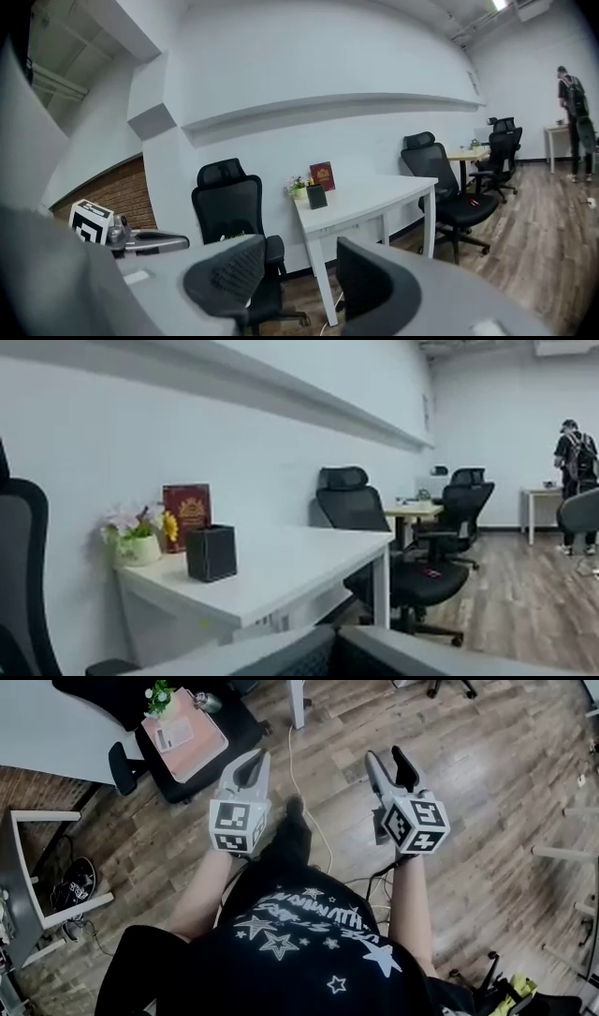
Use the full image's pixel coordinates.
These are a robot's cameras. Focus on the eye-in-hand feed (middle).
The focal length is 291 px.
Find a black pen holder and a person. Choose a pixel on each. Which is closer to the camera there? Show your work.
Black pen holder: at (211, 554), depth ~ 61.8 cm
Person: at (576, 461), depth ~ 320.7 cm
Comparison: 61.8 < 320.7
Answer: black pen holder
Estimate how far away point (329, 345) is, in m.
1.714
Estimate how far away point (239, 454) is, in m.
1.259
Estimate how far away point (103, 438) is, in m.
0.742
